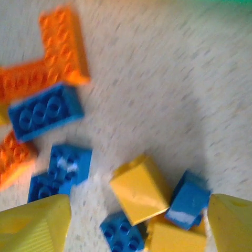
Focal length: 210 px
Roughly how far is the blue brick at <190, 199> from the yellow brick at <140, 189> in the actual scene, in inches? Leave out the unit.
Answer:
1.4
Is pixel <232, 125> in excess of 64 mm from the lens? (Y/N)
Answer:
Y
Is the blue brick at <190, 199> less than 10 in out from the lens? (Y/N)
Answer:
Y
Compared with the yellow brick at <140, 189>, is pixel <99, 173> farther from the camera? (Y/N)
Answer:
Y
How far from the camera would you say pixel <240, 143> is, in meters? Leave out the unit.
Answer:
0.157
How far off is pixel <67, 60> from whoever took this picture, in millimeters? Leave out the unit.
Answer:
176
